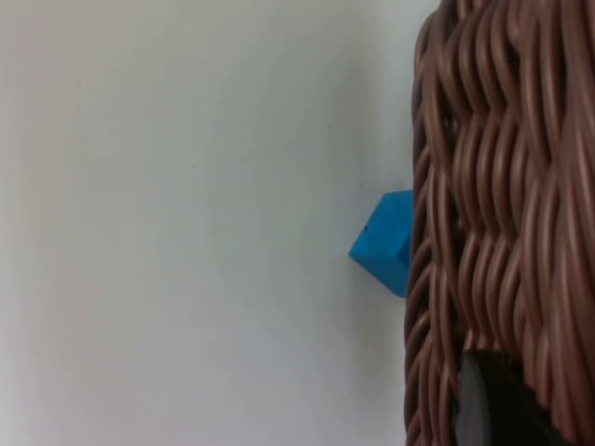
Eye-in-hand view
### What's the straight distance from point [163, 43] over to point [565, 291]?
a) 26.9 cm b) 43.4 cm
a

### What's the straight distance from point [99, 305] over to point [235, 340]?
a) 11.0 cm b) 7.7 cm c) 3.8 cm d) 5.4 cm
b

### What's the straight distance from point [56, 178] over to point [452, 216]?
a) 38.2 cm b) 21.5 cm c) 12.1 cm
b

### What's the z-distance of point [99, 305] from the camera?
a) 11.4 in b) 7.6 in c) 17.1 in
a

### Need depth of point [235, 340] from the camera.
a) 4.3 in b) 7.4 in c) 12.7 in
c

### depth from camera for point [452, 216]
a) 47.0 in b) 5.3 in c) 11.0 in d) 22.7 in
b

